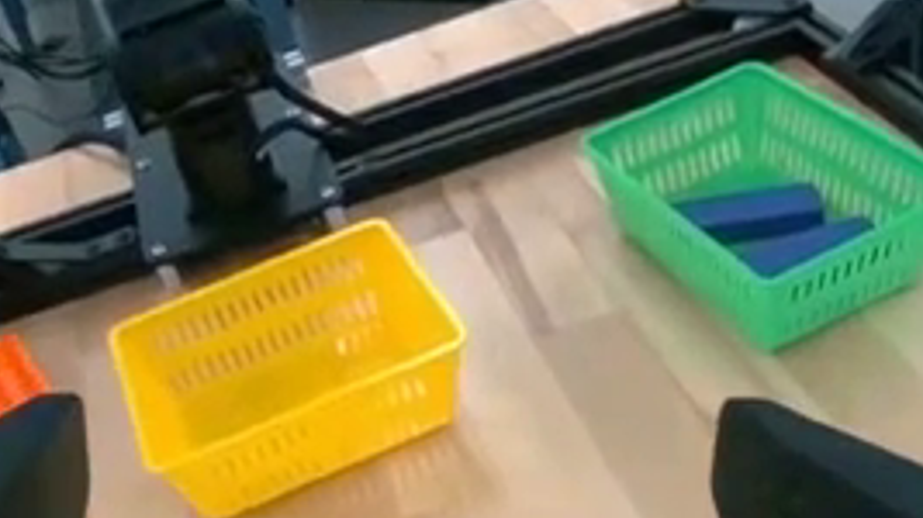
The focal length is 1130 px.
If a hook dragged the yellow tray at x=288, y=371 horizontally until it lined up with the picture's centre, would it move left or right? right
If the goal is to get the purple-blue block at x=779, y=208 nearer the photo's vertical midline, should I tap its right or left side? right
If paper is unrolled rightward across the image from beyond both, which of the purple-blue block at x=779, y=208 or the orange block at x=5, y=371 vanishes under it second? the purple-blue block
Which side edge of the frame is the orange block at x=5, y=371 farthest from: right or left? right
